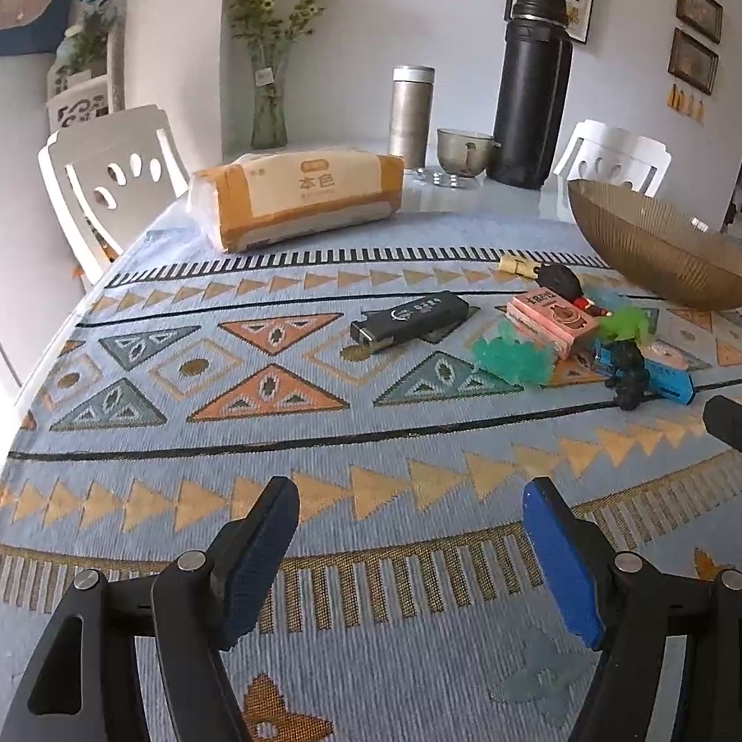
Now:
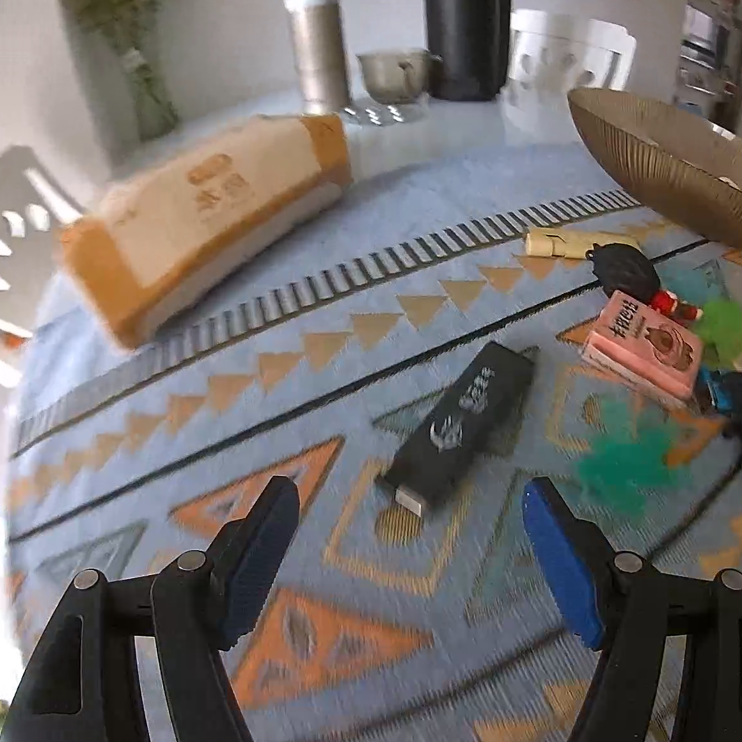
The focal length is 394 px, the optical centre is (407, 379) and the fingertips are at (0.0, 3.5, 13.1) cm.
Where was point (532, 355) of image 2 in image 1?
[474, 310]
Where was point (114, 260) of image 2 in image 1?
[243, 192]
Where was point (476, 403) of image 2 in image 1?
[423, 308]
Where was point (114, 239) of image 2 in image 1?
[247, 180]
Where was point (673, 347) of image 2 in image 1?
[570, 317]
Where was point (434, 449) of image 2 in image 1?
[390, 318]
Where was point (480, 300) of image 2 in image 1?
[454, 282]
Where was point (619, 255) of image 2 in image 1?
[554, 270]
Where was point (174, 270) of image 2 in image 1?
[273, 215]
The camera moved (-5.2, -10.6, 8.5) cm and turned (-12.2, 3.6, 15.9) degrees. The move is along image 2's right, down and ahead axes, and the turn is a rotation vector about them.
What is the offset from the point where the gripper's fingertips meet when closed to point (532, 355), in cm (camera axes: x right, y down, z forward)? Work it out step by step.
Same point in image 1: (474, 310)
Lens distortion: small
Corrected for the turn = (474, 310) rotated by (12.2, -3.6, -15.9) degrees = (418, 207)
Disparity in y = 207 - 355 = -148 px
Pixels from centre = 207 - 379 = -172 px
Depth = (focal length * move down - pixels from centre * move ahead) / disparity = (394 * (-10.6) - (-172) * 8.5) / (-148) = (-4176.4 - (-1462)) / (-148) = -2714.4 / (-148) = 18.3 cm
Right of the camera ~ 6.1 cm
Down from the camera ~ -1.2 cm
From the fingertips = (right, down, depth) - fingertips = (6.1, -1.2, 18.3) - (0.0, 3.5, 13.1) = (6.1, -4.7, 5.2) cm
Would closing now pinch that exact spot? no
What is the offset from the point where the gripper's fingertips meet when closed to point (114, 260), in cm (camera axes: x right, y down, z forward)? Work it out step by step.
Same point in image 1: (243, 192)
Lens distortion: too large to triangulate
Depth ~ 15.4 cm
Right of the camera ~ -15.0 cm
Down from the camera ~ -6.1 cm
From the fingertips = (right, down, depth) - fingertips = (-15.0, -6.1, 15.4) - (0.0, 3.5, 13.1) = (-15.0, -9.6, 2.3) cm
Would closing now pinch that exact spot? no
